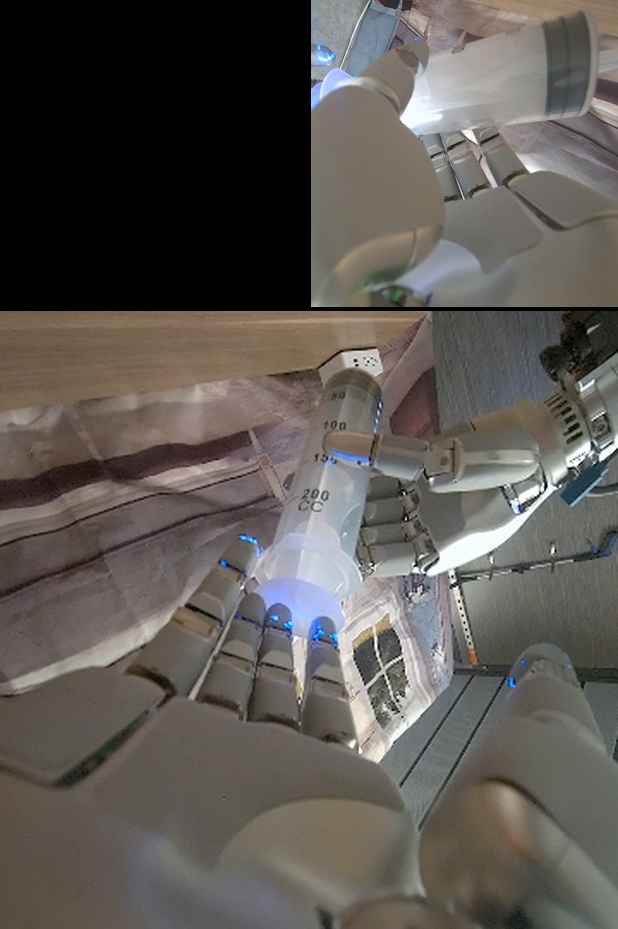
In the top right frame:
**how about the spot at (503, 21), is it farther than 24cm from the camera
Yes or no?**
yes

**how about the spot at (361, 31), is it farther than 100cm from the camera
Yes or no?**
no

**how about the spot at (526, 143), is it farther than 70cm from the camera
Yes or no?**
no

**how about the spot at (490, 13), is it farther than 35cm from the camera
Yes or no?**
yes

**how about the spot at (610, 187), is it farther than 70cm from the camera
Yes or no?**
no

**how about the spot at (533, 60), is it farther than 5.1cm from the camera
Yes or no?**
yes

